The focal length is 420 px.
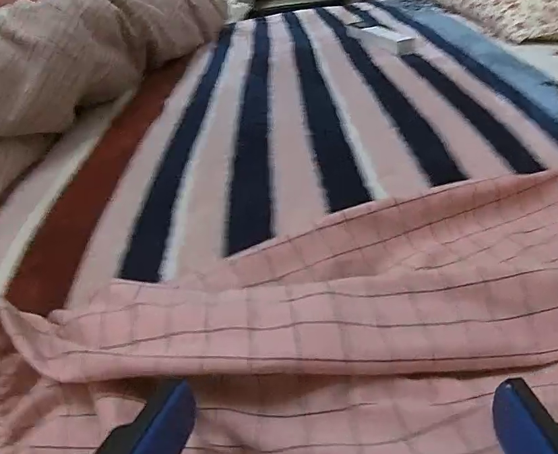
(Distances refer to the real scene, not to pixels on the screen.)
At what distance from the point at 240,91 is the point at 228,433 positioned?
416 mm

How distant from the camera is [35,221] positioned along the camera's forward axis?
32.9 centimetres

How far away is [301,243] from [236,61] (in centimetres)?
47.7

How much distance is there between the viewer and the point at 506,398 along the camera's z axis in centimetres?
9.7

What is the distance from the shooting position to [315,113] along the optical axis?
0.390 metres

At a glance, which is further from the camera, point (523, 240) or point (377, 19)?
point (377, 19)

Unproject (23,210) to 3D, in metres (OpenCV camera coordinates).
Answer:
(-0.253, -0.022, 0.351)

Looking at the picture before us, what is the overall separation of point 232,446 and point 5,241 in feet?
0.960

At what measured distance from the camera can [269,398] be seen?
15.5 cm

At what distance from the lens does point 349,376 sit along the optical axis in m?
0.154

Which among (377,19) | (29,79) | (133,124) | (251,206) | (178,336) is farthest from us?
(377,19)

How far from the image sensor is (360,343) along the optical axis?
153 millimetres

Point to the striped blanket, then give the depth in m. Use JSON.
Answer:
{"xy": [280, 137], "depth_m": 0.359}

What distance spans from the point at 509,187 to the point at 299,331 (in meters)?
0.162

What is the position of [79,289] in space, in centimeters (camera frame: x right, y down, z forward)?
(-13.1, 3.7, 24.5)

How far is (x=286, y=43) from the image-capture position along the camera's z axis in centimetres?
64.9

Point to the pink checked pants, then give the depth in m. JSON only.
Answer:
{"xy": [348, 326], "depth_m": 0.159}

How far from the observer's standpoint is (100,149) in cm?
42.6

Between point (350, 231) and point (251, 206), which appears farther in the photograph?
point (251, 206)
